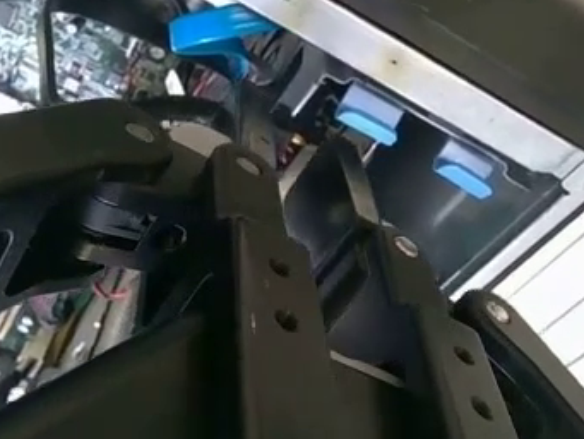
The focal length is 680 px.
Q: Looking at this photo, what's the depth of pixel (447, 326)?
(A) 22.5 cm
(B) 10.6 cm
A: B
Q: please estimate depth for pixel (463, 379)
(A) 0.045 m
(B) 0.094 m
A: B
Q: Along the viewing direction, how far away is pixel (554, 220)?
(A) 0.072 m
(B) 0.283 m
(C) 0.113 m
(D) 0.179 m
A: D
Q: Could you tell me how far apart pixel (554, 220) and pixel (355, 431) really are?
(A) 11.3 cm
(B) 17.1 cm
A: A
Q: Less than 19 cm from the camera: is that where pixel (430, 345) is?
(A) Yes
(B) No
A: A
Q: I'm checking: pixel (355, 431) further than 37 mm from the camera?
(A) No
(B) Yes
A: B
